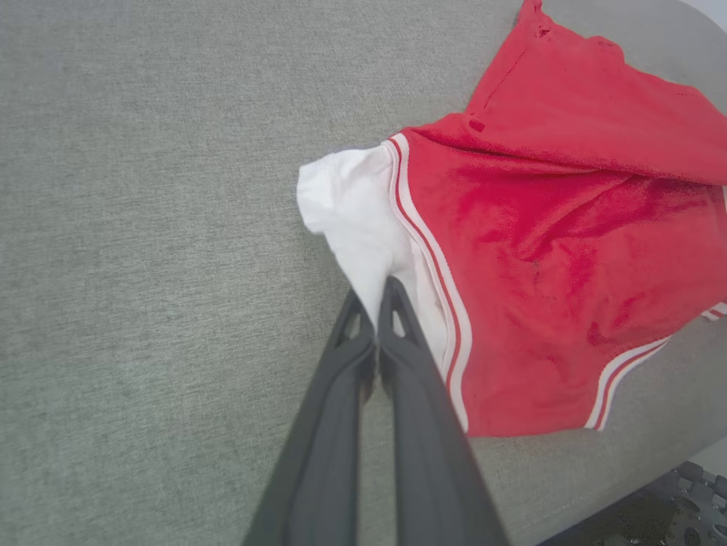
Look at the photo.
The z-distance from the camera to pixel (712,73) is 0.37 meters.
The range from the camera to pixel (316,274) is 0.19 meters.
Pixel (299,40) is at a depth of 0.26 meters.
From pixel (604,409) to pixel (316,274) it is 0.18 meters.
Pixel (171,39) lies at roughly 0.24 meters from the camera.
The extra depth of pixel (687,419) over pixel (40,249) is 0.04 meters.
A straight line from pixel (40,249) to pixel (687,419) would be 0.37 meters long.
